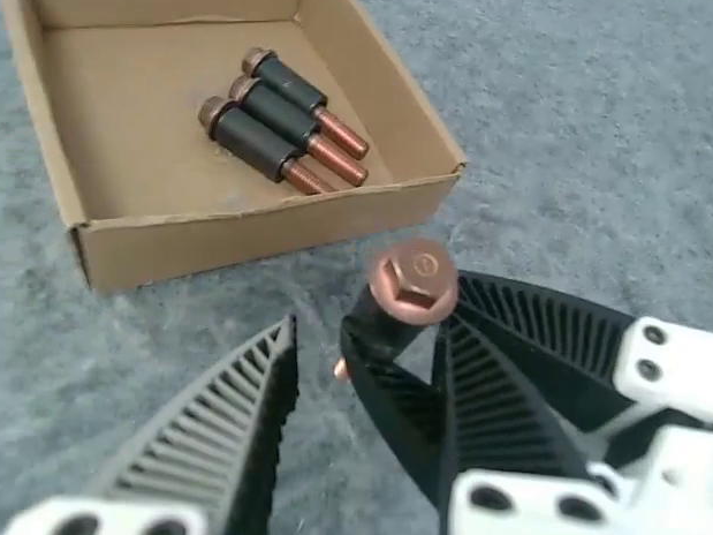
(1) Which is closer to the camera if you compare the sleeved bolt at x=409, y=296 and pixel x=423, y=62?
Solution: sleeved bolt at x=409, y=296
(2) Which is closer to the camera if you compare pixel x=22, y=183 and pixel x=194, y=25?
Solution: pixel x=22, y=183
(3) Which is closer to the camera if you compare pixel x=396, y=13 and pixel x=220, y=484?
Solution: pixel x=220, y=484
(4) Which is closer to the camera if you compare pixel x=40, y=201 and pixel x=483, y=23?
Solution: pixel x=40, y=201
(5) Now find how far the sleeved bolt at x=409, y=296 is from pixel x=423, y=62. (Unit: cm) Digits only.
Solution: 30.5
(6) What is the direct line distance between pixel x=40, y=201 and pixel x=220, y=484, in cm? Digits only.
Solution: 19.8
